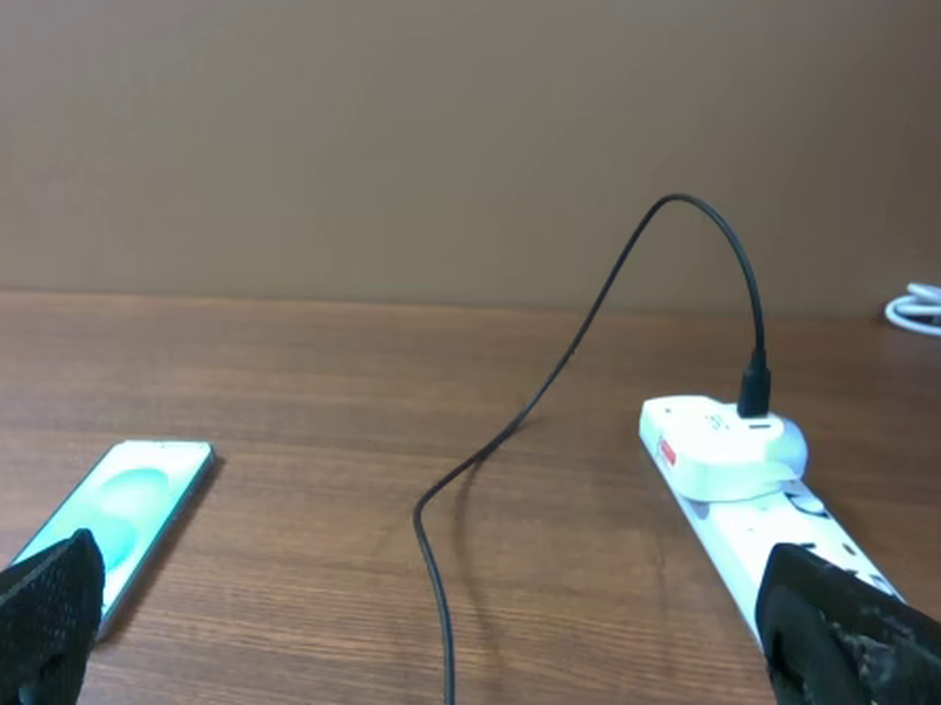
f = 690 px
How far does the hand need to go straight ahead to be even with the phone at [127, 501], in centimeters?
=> Approx. 23.6 centimeters
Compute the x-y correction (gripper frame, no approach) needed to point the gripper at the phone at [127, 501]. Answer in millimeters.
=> Left 174 millimeters and down 180 millimeters
